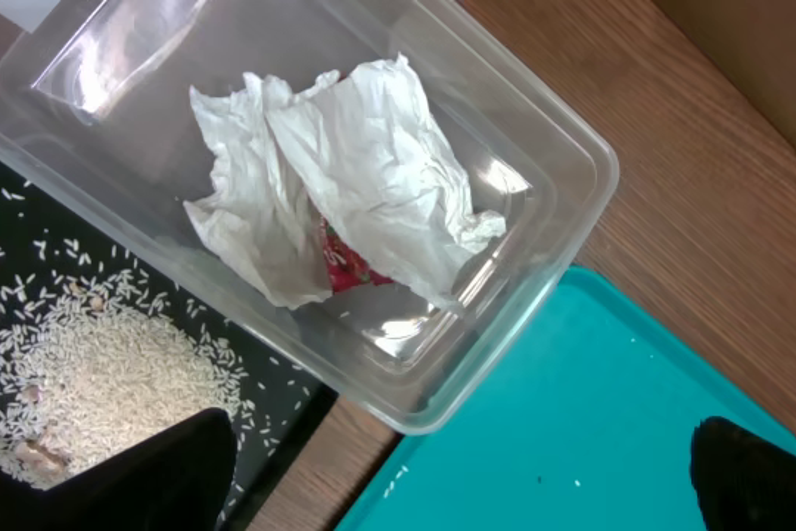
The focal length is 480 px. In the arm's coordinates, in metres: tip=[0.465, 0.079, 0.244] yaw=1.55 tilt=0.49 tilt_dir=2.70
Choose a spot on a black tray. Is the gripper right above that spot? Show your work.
Black tray: at (30, 214)
Spot straight below the gripper: (391, 310)
Offset right in the picture: about -0.220 m
Offset up in the picture: about 0.060 m
Picture right, in the arm's axes = (cos(yaw), sin(yaw)) = (cos(1.55), sin(1.55)) = (0.021, 1.000)
Picture up, in the arm's axes = (-sin(yaw), cos(yaw)) = (-1.000, 0.021)
Move = offset right * picture right + offset up * picture up = -0.220 * (0.021, 1.000) + 0.060 * (-1.000, 0.021) = (-0.065, -0.219) m
Goal = tip + move = (0.465, 0.079) + (-0.065, -0.219) = (0.400, -0.140) m
Length of the move = sqrt((-0.065)^2 + (-0.219)^2) = 0.228 m
Lined up (within 0.02 m)? 0.228 >= 0.02, so no
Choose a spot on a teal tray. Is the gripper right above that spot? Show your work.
Teal tray: at (557, 455)
Spot straight below the gripper: (391, 310)
Offset right in the picture: about 0.125 m
Offset up in the picture: about -0.111 m
Picture right, in the arm's axes = (cos(yaw), sin(yaw)) = (cos(1.55), sin(1.55)) = (0.021, 1.000)
Picture up, in the arm's axes = (-sin(yaw), cos(yaw)) = (-1.000, 0.021)
Move = offset right * picture right + offset up * picture up = 0.125 * (0.021, 1.000) + (-0.111) * (-1.000, 0.021) = (0.114, 0.123) m
Goal = tip + move = (0.465, 0.079) + (0.114, 0.123) = (0.579, 0.202) m
Length of the move = sqrt(0.114^2 + 0.123^2) = 0.168 m
Lined up (within 0.02 m)? 0.168 >= 0.02, so no
